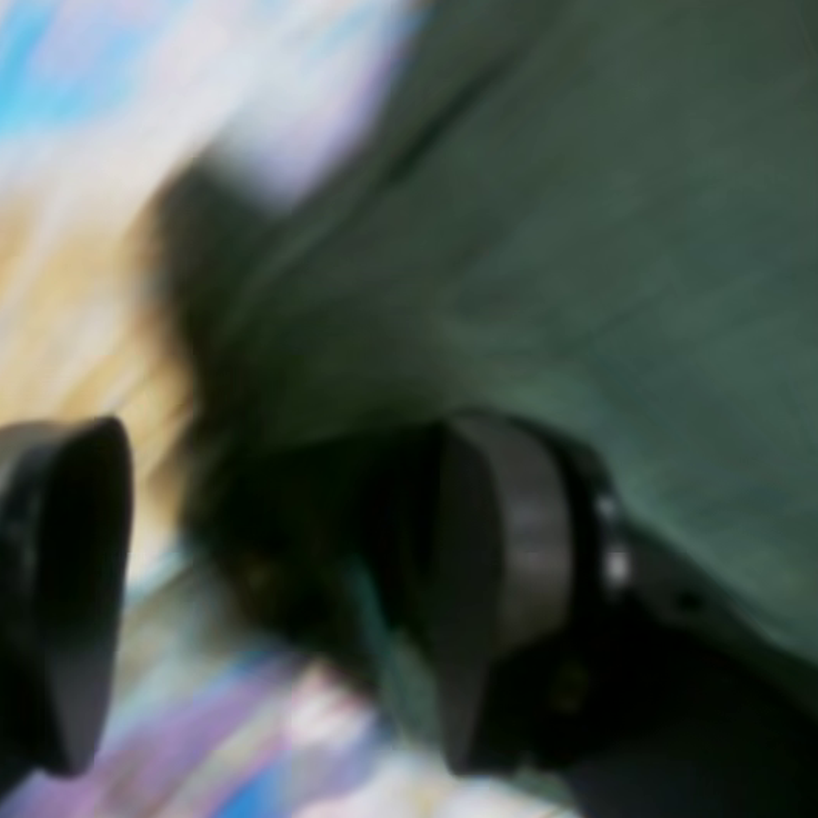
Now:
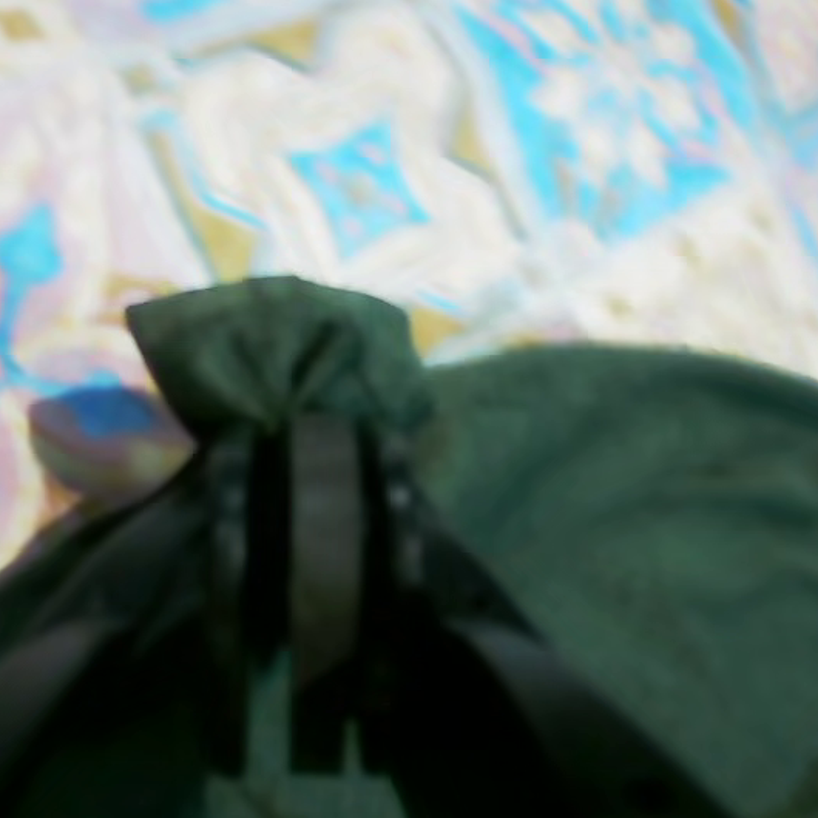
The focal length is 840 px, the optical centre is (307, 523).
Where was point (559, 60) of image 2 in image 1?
out of view
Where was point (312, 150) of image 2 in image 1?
out of view
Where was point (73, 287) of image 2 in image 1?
out of view
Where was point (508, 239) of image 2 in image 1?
out of view
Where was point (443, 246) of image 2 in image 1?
out of view
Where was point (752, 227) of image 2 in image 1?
out of view
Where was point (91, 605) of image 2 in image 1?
on the gripper
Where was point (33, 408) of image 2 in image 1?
out of view
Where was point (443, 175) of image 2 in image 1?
out of view
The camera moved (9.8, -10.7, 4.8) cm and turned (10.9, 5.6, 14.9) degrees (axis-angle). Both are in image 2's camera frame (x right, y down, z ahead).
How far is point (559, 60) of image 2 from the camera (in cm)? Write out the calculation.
Same point in image 1: out of view, so can't triangulate
Estimated depth ≈ 21.6 cm
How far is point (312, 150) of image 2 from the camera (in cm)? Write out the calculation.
Same point in image 1: out of view, so can't triangulate
Estimated depth ≈ 18.5 cm
